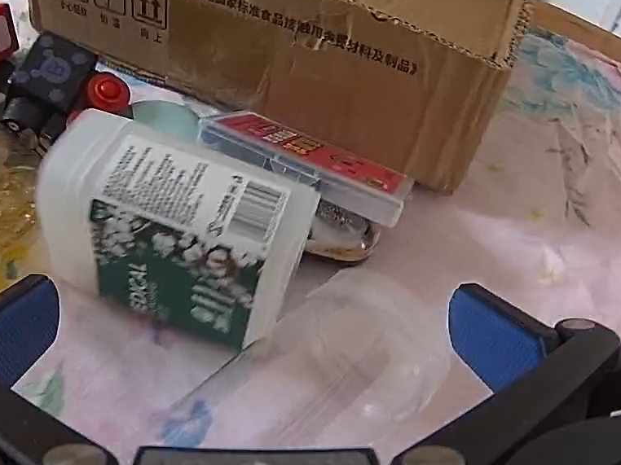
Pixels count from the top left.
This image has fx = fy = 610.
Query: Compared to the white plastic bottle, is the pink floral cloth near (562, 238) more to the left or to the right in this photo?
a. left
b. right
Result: b
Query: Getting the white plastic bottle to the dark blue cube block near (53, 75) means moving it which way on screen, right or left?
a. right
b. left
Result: b
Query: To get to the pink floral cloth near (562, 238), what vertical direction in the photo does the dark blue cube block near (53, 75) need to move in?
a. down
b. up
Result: a
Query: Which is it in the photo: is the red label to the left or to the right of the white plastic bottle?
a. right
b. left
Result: a
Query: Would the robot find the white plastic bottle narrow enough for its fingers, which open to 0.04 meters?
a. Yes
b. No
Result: b
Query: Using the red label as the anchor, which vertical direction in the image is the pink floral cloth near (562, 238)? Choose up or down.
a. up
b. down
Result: b
